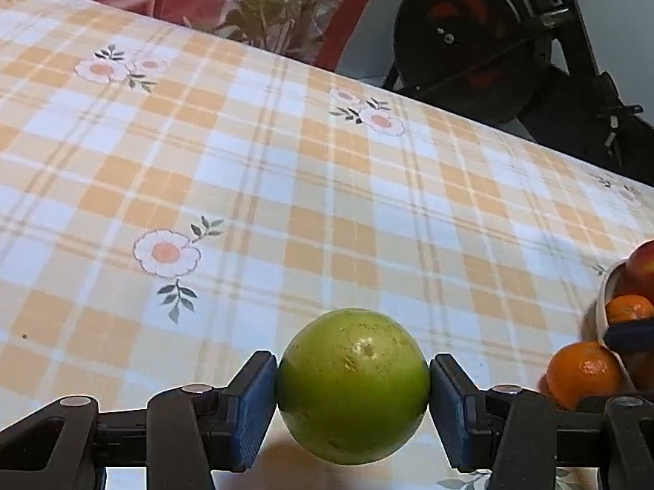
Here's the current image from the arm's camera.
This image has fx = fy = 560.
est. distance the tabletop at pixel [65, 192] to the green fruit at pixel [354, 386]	7.5 in
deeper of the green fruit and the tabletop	the tabletop
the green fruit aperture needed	1.6 in
